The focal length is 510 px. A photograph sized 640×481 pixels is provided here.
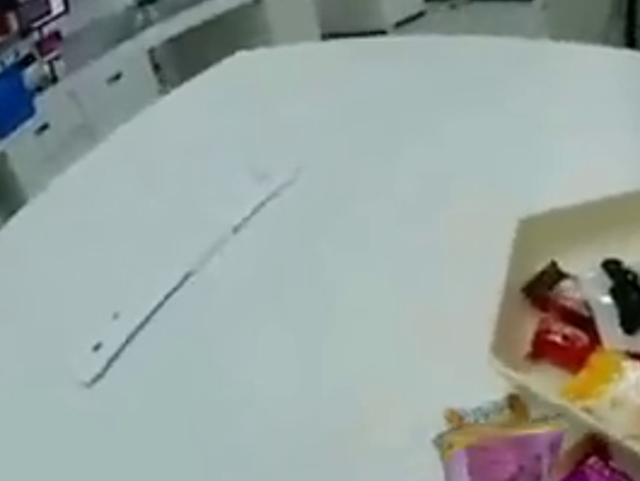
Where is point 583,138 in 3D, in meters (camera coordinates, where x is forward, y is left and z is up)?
(0.430, -0.237, 0.105)

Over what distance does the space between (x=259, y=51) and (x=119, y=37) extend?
3.151 m

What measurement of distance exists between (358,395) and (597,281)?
0.151 metres

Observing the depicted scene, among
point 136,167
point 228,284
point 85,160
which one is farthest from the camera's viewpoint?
point 85,160

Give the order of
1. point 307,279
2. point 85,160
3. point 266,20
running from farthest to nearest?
point 266,20
point 85,160
point 307,279

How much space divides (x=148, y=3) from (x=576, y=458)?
18.524ft

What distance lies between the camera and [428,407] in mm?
251

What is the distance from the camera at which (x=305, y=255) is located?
1.301 feet

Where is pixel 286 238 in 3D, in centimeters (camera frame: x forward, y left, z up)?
(42.5, 2.8, 0.3)

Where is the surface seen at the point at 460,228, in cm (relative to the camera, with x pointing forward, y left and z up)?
(36.5, -10.2, 1.0)

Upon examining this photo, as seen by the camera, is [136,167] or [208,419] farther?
[136,167]

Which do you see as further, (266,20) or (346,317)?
(266,20)

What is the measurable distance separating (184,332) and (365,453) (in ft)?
0.606

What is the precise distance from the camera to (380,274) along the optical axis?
1.148ft

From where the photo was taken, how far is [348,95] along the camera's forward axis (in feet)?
2.185

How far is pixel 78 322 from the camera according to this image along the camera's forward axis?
0.443 m

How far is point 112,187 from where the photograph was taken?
69.2cm

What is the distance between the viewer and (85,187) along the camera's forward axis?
750 millimetres

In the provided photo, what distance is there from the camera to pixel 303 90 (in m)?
0.743

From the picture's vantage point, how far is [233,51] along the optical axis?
10.037ft

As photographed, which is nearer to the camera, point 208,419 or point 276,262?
point 208,419

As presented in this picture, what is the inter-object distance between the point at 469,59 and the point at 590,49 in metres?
0.182

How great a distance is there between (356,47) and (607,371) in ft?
2.631
